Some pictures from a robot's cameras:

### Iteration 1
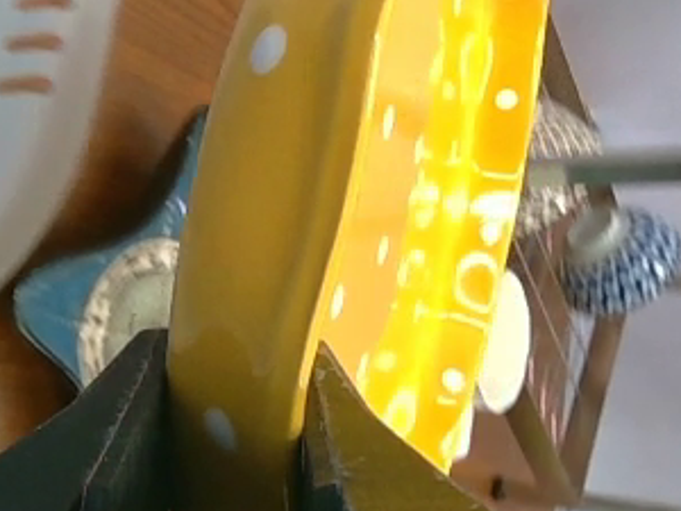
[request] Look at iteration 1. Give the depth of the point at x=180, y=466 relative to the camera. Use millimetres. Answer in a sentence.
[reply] Looking through the camera, the point at x=180, y=466 is about 123 mm away.
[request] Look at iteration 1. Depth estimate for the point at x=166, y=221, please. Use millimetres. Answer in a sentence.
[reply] Seen from the camera, the point at x=166, y=221 lies at a depth of 431 mm.

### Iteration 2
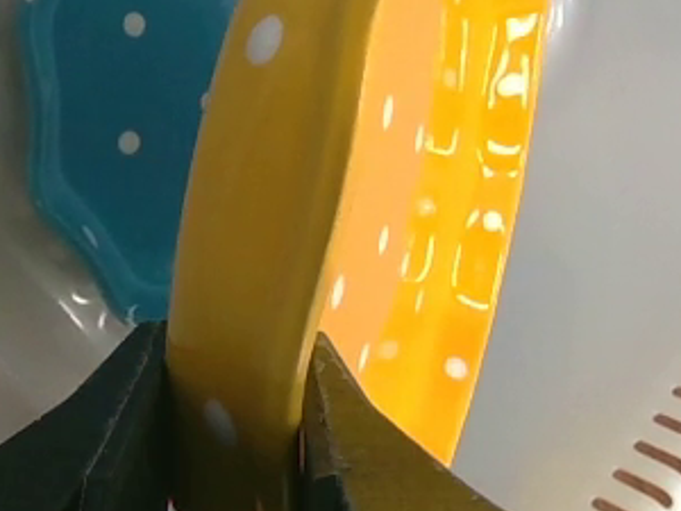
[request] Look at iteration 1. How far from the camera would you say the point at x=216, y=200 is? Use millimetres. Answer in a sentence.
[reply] The picture puts the point at x=216, y=200 at a depth of 114 mm.
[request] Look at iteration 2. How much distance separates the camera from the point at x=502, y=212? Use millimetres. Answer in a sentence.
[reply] The distance between the camera and the point at x=502, y=212 comes out to 244 mm.
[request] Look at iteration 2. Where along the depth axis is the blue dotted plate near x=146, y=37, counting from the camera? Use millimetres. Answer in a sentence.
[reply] In camera coordinates, the blue dotted plate near x=146, y=37 has a depth of 268 mm.
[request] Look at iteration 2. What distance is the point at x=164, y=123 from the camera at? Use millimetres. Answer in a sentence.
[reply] The point at x=164, y=123 lies at roughly 281 mm from the camera.
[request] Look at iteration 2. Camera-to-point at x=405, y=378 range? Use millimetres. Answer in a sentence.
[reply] The range from the camera to the point at x=405, y=378 is 229 mm.
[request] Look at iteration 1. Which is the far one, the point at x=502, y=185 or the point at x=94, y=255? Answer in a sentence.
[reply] Looking at the point at x=502, y=185 and the point at x=94, y=255, the one further back is the point at x=94, y=255.
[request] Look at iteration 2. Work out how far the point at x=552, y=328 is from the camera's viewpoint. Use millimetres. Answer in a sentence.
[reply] The distance from the camera to the point at x=552, y=328 is 326 mm.
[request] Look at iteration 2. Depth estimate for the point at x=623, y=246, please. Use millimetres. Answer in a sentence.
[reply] From the lens, the point at x=623, y=246 is about 339 mm away.
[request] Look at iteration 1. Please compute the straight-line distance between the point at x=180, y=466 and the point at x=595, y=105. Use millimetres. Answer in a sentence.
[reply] As the crow flies, the point at x=180, y=466 to the point at x=595, y=105 is 933 mm.
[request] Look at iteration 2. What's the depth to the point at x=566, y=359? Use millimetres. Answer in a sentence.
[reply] The range from the camera to the point at x=566, y=359 is 314 mm.
